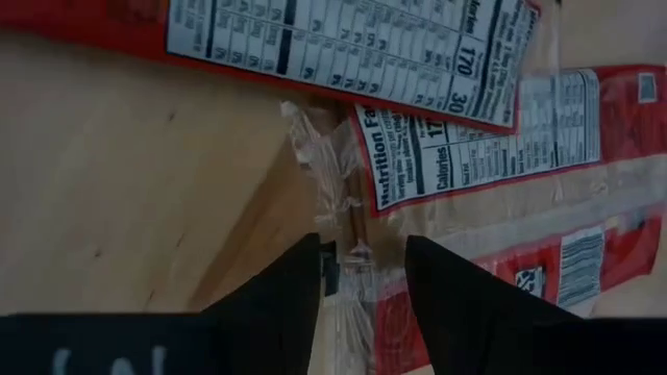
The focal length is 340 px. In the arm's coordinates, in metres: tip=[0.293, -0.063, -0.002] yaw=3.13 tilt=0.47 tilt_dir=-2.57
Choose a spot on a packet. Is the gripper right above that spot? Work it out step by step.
Packet: pixel (339, 225)
Where the gripper would land: (367, 249)
Gap right in the image ~ -0.010 m
Gap up in the image ~ 0.009 m
Image right, in the arm's axes = (cos(yaw), sin(yaw)) = (cos(3.13), sin(3.13)) = (-1.000, 0.012)
Image up, in the arm's axes = (-sin(yaw), cos(yaw)) = (-0.012, -1.000)
Move = gap right * image right + gap up * image up = -0.010 * (-1.000, 0.012) + 0.009 * (-0.012, -1.000) = (0.010, -0.009) m
Goal = tip + move = (0.293, -0.063) + (0.010, -0.009) = (0.303, -0.072) m
Length of the move = sqrt(0.010**2 + (-0.009)**2) = 0.013 m
Lined up (within 0.02 m)? 0.013 < 0.02, so yes
